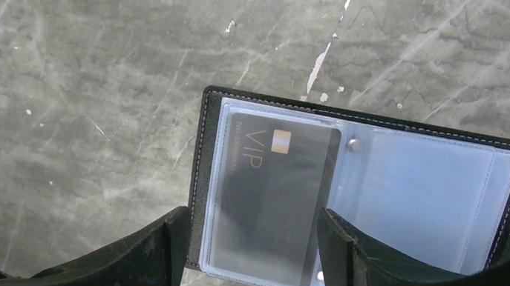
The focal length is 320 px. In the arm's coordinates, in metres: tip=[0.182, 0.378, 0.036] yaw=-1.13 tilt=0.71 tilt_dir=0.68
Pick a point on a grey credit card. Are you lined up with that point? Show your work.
Grey credit card: at (272, 196)
Going straight down, the gripper lands at: (262, 205)
Offset right in the picture: about 0.005 m
Offset up in the picture: about 0.005 m
Picture right, in the arm's axes = (cos(yaw), sin(yaw)) = (cos(-1.13), sin(-1.13)) = (0.427, -0.904)
Picture up, in the arm's axes = (-sin(yaw), cos(yaw)) = (0.904, 0.427)
Move = offset right * picture right + offset up * picture up = 0.005 * (0.427, -0.904) + 0.005 * (0.904, 0.427) = (0.007, -0.002) m
New position = tip + move = (0.182, 0.378) + (0.007, -0.002) = (0.189, 0.376) m
Length of the move = sqrt(0.007^2 + (-0.002)^2) = 0.007 m
Lined up (within 0.02 m)? 0.007 < 0.02, so yes
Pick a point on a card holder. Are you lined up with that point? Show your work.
Card holder: at (422, 181)
Going straight down, the gripper lands at: (262, 205)
Offset right in the picture: about 0.076 m
Offset up in the picture: about 0.016 m
Picture right, in the arm's axes = (cos(yaw), sin(yaw)) = (cos(-1.13), sin(-1.13)) = (0.427, -0.904)
Picture up, in the arm's axes = (-sin(yaw), cos(yaw)) = (0.904, 0.427)
Move = offset right * picture right + offset up * picture up = 0.076 * (0.427, -0.904) + 0.016 * (0.904, 0.427) = (0.047, -0.062) m
New position = tip + move = (0.182, 0.378) + (0.047, -0.062) = (0.229, 0.316) m
Length of the move = sqrt(0.047^2 + (-0.062)^2) = 0.078 m
Lined up (within 0.02 m)? 0.078 >= 0.02, so no
